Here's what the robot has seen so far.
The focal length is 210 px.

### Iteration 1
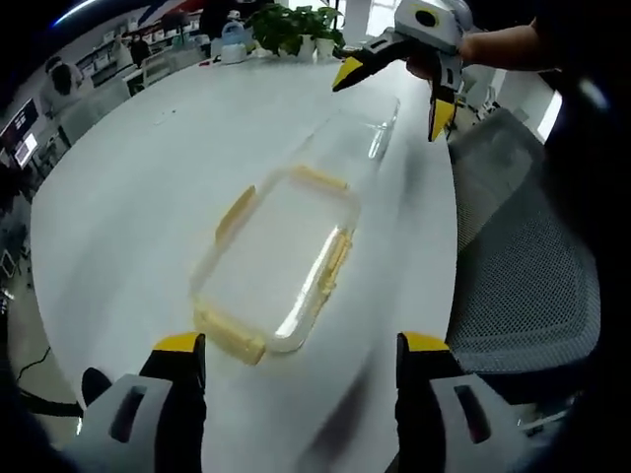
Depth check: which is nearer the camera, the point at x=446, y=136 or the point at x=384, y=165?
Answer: point at x=384, y=165
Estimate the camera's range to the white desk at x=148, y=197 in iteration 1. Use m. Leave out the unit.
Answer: 0.211

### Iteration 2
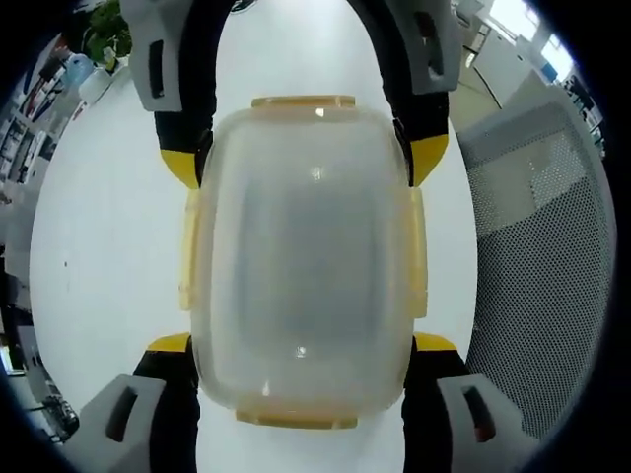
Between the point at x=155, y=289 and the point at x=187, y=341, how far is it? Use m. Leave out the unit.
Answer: 0.124

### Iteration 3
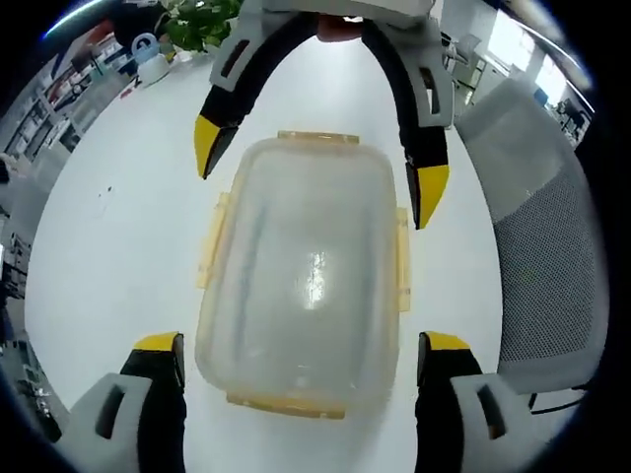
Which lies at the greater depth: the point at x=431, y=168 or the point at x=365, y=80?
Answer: point at x=365, y=80
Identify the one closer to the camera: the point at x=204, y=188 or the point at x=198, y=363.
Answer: point at x=198, y=363
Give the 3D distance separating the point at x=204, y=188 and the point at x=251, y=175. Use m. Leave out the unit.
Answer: 0.059
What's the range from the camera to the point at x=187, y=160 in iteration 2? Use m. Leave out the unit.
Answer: 0.087
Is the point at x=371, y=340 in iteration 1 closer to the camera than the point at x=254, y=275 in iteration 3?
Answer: Yes.
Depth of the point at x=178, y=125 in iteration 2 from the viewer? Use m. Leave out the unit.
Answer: 0.068
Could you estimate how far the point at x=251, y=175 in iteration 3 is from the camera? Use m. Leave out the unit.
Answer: 0.218
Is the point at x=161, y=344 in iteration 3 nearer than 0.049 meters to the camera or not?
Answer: No.
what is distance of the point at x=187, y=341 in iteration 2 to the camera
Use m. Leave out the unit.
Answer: 0.080
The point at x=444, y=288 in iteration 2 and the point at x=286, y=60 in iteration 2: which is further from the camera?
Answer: point at x=286, y=60 in iteration 2
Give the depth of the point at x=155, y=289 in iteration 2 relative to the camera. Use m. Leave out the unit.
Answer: 0.161
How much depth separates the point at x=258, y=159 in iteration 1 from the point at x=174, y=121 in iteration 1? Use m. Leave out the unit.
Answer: 0.074
